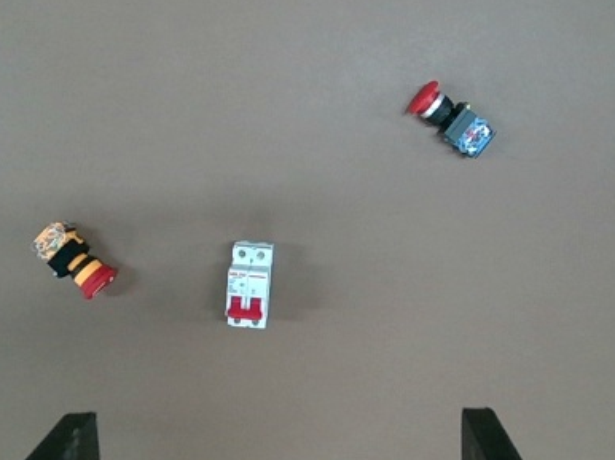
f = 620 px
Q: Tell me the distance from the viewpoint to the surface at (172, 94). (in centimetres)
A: About 59.1 cm from the camera.
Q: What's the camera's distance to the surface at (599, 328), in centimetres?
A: Somewhere near 62.4 cm.
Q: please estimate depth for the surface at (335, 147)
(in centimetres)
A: Roughly 59.9 cm from the viewpoint.
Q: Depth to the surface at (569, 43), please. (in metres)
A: Around 0.578 m.
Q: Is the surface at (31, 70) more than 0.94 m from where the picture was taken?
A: No.
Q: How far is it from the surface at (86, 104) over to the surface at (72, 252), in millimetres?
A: Estimated: 143 mm.
